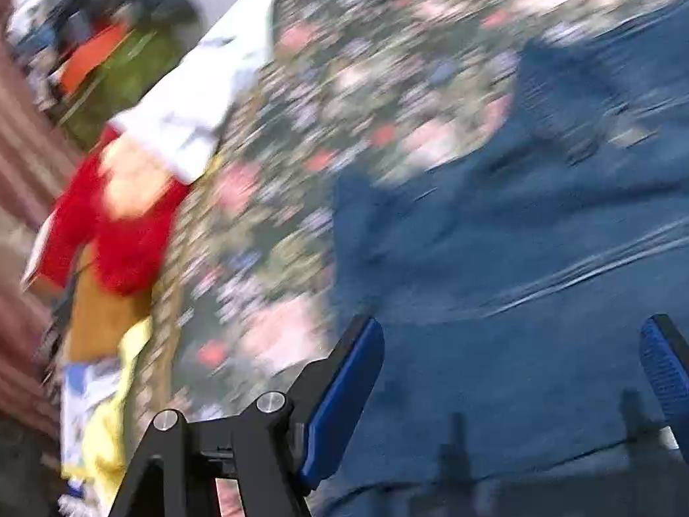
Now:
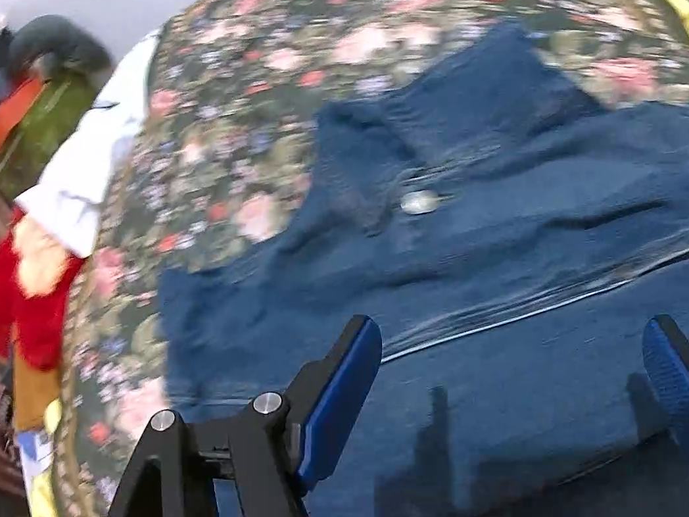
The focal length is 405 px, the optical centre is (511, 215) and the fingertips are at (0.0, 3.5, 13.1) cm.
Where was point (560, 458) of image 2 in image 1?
out of view
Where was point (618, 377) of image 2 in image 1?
out of view
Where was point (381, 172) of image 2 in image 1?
[586, 106]
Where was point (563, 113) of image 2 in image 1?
out of view
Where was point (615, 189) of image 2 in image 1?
out of view
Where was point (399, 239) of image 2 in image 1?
[608, 165]
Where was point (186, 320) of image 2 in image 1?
[364, 227]
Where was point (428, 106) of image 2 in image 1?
[632, 53]
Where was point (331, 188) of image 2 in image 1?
[536, 115]
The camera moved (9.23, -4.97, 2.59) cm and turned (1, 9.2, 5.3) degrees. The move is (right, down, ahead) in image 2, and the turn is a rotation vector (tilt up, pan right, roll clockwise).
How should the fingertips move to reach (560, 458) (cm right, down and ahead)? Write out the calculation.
Same point in image 1: out of view, so can't triangulate
Estimated depth ≈ 15.4 cm
Right of the camera ≈ 2.1 cm
Down from the camera ≈ 10.7 cm
From the fingertips = (right, down, depth) - fingertips = (2.1, 10.7, 15.4) - (0.0, 3.5, 13.1) = (2.1, 7.2, 2.3) cm
Between the fingers? no
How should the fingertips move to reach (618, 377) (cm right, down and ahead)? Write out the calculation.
Same point in image 1: out of view, so can't triangulate
Estimated depth ≈ 16.9 cm
Right of the camera ≈ 4.9 cm
Down from the camera ≈ 7.4 cm
From the fingertips = (right, down, depth) - fingertips = (4.9, 7.4, 16.9) - (0.0, 3.5, 13.1) = (4.9, 3.9, 3.8) cm
Between the fingers? no
